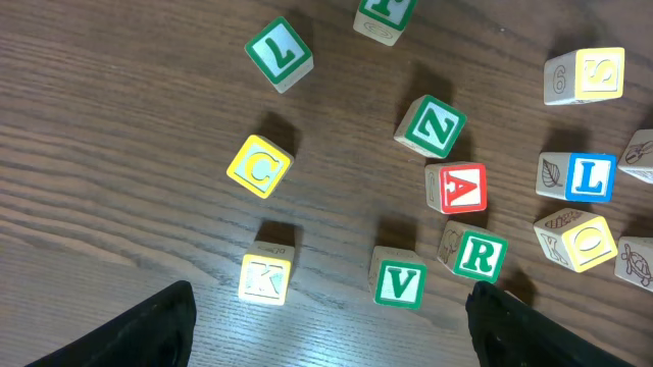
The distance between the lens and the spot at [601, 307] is 10 inches.
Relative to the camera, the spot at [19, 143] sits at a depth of 9 inches.
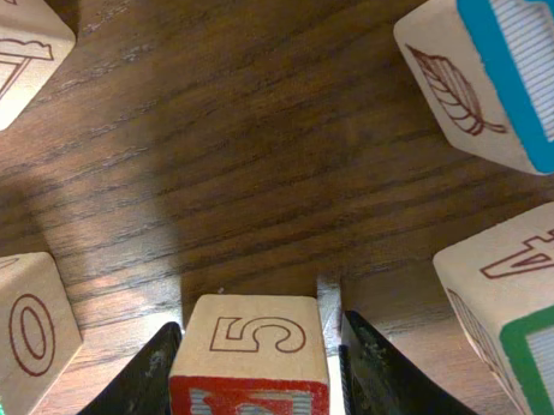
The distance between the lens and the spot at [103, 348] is 4 inches.
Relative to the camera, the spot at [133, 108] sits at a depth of 3 inches.
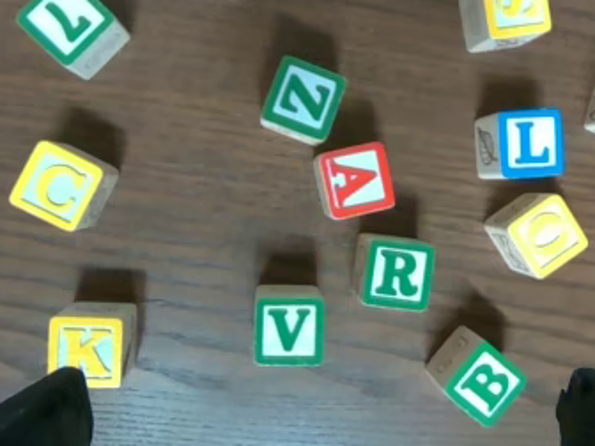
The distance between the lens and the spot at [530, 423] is 12 inches.
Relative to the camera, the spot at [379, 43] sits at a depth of 11 inches.
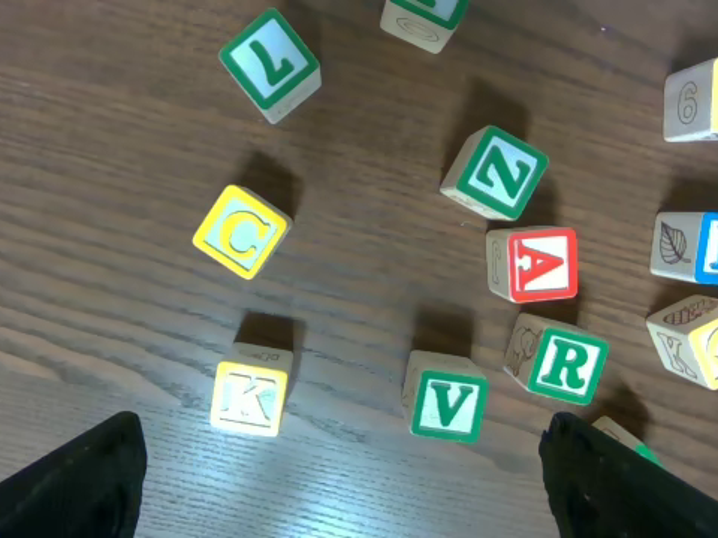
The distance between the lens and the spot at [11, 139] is 9 inches.
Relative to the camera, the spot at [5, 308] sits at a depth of 9 inches.
